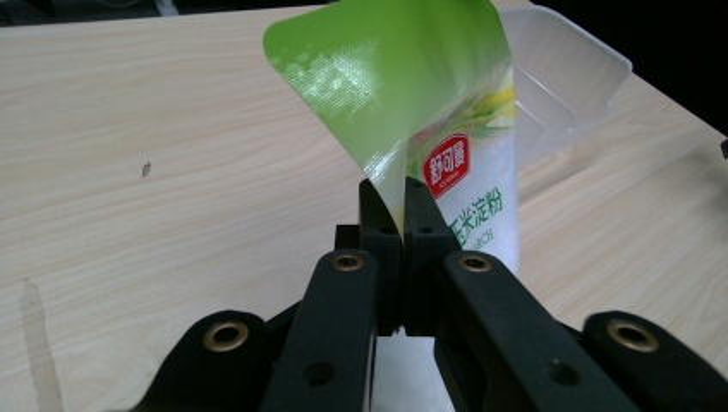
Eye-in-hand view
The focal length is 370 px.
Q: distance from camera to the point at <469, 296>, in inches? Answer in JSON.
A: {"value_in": 2.6}
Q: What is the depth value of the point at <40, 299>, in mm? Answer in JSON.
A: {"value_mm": 218}
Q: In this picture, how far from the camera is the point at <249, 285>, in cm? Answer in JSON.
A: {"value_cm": 25.1}
